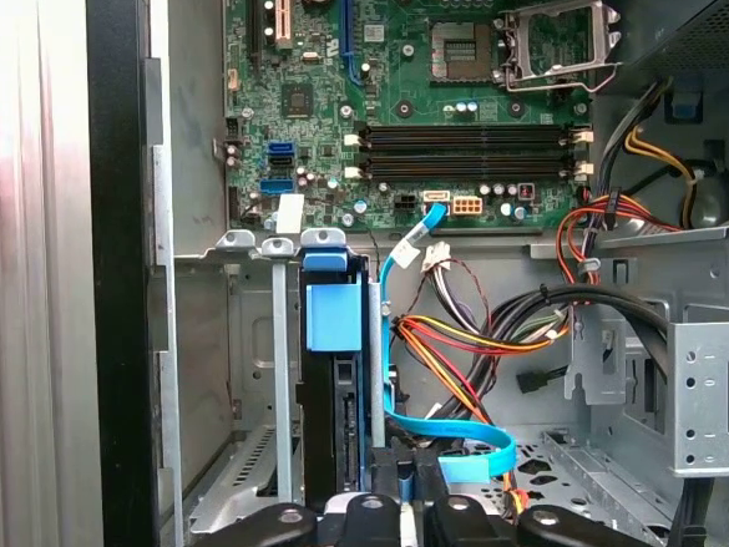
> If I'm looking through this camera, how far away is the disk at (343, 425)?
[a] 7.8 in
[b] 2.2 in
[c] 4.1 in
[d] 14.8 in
[a]
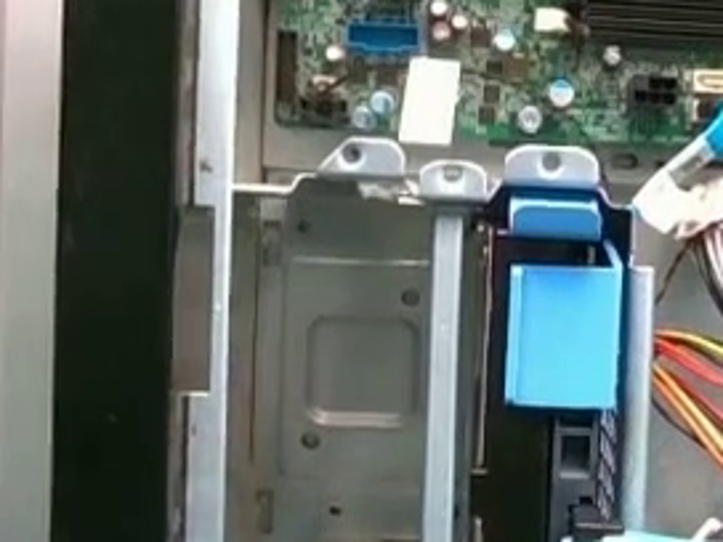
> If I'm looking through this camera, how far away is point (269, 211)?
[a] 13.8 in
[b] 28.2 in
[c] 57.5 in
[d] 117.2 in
[a]
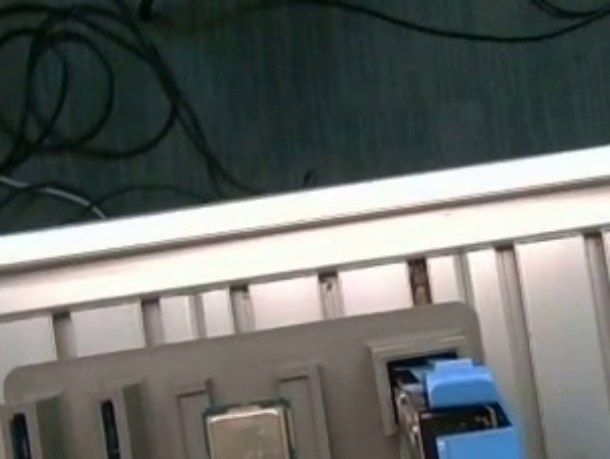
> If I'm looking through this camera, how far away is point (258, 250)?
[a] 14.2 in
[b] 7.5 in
[a]
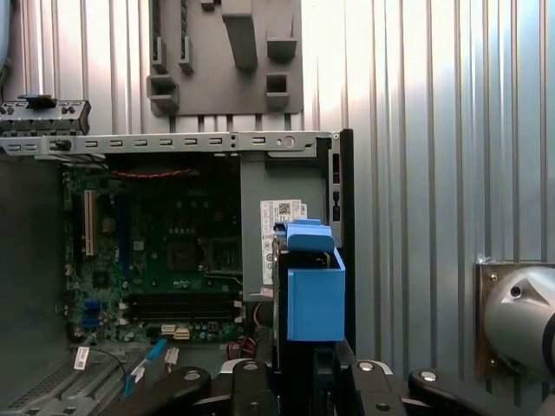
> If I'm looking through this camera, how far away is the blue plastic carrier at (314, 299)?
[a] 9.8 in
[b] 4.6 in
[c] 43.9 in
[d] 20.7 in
[b]
